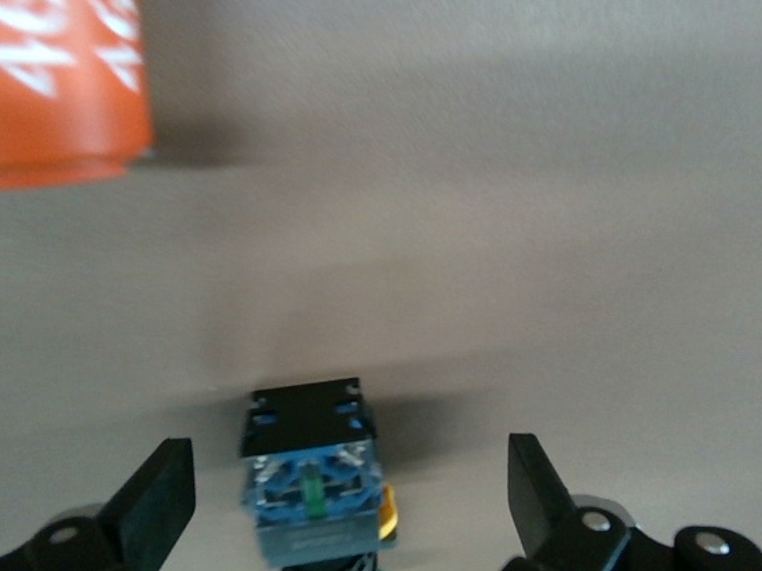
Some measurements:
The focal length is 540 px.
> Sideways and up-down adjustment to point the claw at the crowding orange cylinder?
Left 4.6 cm / up 10.1 cm.
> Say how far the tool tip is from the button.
About 2.6 cm.
